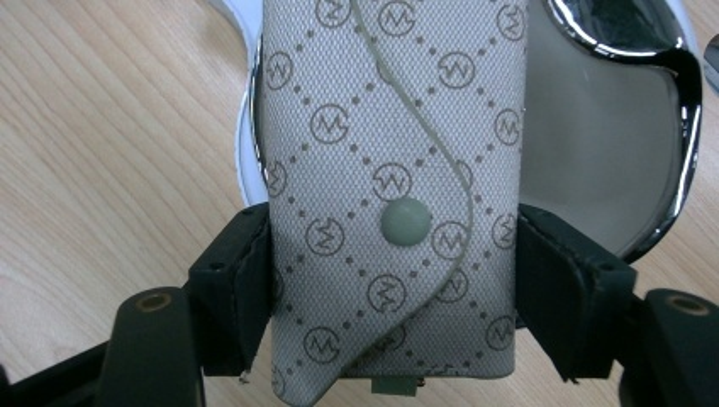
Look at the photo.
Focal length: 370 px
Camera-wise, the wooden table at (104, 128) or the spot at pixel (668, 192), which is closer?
the spot at pixel (668, 192)

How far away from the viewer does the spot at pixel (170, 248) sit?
18 cm

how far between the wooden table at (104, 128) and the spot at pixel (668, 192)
23 cm

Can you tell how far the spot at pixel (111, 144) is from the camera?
19 cm

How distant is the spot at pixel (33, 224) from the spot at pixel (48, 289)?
3 cm

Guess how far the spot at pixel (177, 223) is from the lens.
18 cm

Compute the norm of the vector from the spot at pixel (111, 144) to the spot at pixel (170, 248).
6 cm

